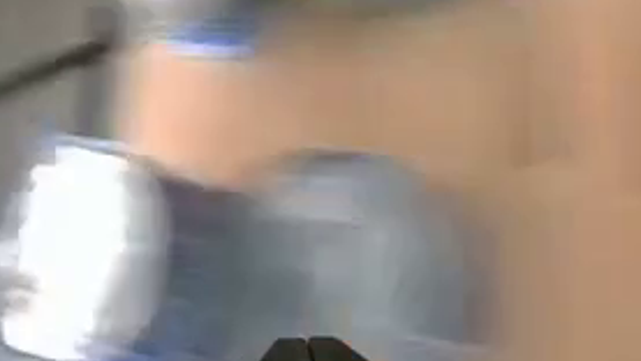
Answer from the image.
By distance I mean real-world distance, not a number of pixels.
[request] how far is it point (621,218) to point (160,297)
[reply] 21.9 centimetres.
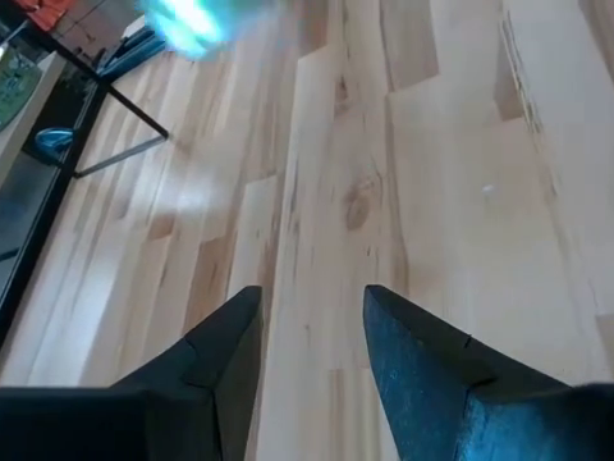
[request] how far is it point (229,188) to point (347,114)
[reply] 12.5 centimetres.
